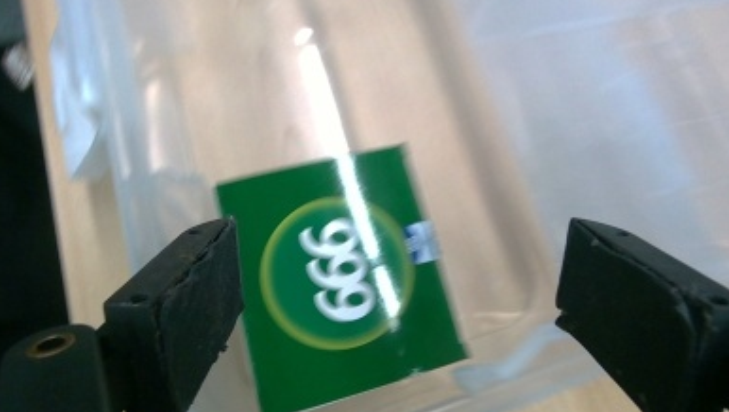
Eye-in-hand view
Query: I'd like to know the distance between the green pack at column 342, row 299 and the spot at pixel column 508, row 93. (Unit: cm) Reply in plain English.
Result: Straight line: 18.2 centimeters.
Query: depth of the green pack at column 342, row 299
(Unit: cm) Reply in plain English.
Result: It's 20.7 centimeters away.
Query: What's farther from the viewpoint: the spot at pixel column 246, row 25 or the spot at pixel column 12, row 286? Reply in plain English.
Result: Farther: the spot at pixel column 246, row 25
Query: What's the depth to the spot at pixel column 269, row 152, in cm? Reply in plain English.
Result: I'd say 24.5 centimeters.
